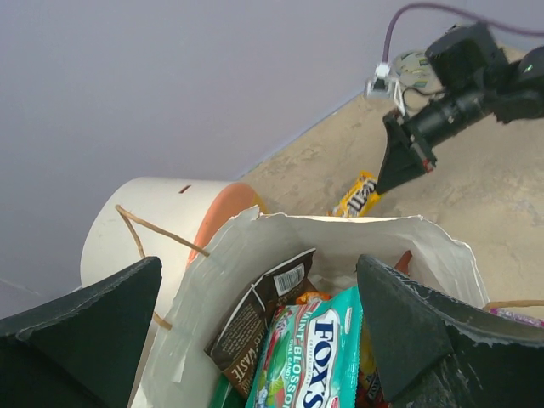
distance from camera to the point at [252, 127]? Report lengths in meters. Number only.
0.699
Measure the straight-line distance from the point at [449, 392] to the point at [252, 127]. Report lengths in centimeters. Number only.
66.7
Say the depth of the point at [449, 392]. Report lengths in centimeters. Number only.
7.3
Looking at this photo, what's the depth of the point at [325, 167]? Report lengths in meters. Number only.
0.706
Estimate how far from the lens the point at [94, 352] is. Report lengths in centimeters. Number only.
9.3
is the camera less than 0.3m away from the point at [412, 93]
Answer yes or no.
No.
